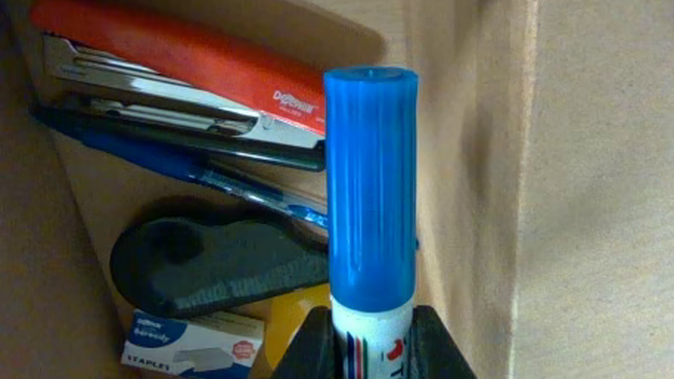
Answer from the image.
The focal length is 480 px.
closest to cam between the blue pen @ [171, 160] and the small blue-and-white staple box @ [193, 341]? the blue pen
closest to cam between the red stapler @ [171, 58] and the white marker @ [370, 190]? the white marker
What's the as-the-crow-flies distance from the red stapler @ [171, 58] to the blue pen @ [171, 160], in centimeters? 4.0 centimeters
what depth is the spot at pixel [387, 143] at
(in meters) 0.071 meters
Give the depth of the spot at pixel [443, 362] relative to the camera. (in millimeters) 70 millimeters
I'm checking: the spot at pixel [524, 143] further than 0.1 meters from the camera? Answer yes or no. no
